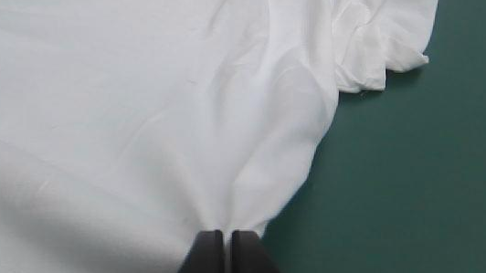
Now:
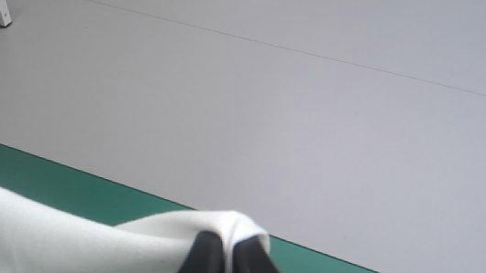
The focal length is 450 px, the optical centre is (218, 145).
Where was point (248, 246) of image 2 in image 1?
on the gripper
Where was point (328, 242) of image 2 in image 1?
out of view
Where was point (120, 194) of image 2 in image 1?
out of view
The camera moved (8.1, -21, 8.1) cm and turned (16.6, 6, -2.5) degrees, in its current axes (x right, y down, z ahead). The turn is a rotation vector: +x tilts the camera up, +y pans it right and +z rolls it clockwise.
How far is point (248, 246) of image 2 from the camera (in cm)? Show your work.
In image 1: it moves with the camera, so can't triangulate
Depth by eye ~ 10.7 cm
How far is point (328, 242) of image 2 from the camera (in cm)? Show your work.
In image 1: out of view, so can't triangulate
Depth by eye ~ 61.0 cm
